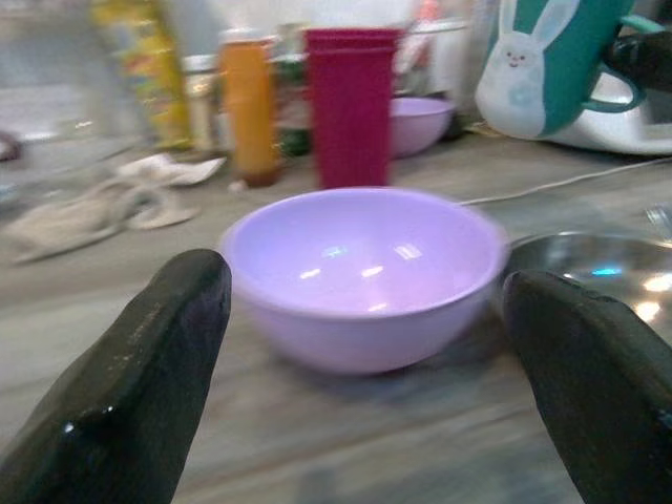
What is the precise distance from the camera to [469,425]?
19.6 centimetres

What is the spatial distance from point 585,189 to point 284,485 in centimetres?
45.3

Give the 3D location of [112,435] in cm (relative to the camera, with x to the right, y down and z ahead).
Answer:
(-2.9, 2.4, 5.4)

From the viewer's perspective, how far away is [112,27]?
22.14 inches

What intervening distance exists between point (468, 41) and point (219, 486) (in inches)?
27.71

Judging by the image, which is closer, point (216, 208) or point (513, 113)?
point (513, 113)

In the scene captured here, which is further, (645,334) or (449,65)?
(449,65)

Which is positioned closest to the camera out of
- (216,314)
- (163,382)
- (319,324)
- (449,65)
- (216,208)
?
(163,382)

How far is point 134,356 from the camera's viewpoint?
0.200 feet

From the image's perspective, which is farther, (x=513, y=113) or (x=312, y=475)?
(x=513, y=113)

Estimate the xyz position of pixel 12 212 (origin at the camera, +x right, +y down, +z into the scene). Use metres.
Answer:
(-0.338, -0.040, 0.435)

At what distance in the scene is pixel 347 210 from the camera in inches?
11.22

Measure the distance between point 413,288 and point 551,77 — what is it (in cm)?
15.9

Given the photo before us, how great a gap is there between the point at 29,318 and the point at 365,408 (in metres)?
0.228

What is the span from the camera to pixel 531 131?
11.51 inches

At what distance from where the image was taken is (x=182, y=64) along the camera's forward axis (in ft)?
1.974

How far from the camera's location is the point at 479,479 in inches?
6.79

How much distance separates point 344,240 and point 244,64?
10.40 inches

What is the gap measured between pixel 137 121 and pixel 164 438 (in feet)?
2.193

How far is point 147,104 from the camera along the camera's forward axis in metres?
0.610

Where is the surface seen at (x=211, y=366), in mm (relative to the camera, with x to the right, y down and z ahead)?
(-27, 24, 89)

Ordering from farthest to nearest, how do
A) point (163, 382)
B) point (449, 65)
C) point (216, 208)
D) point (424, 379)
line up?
point (449, 65) > point (216, 208) > point (424, 379) > point (163, 382)

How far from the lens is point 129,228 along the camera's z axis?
0.402 m
